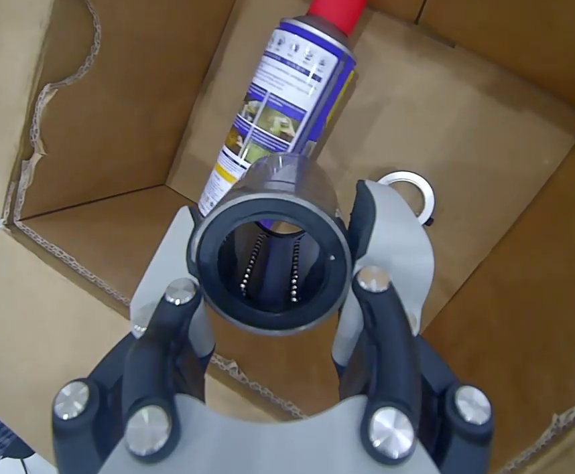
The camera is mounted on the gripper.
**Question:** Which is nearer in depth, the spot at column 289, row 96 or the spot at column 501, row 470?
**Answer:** spot at column 501, row 470

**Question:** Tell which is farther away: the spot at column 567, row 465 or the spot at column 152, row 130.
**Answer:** spot at column 152, row 130

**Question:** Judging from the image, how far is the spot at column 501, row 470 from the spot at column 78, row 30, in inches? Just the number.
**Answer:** 11.9

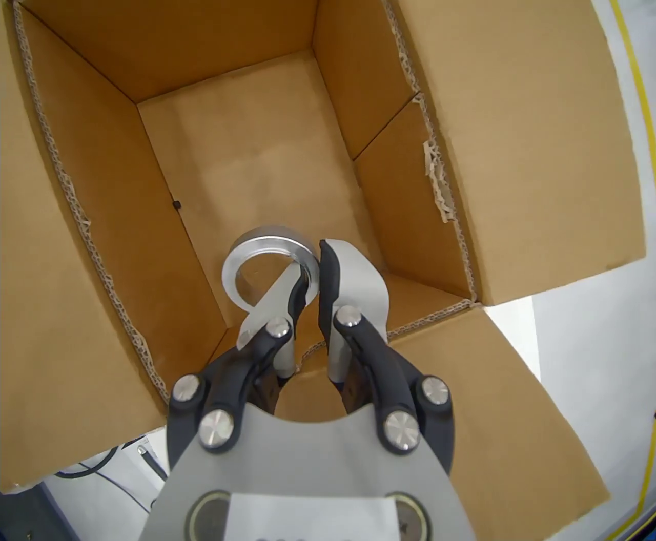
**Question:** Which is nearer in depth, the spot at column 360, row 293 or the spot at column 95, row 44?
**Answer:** spot at column 360, row 293

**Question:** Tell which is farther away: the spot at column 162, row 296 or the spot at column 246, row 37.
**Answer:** spot at column 246, row 37

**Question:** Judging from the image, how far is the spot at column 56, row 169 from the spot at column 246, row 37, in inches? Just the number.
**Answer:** 8.5

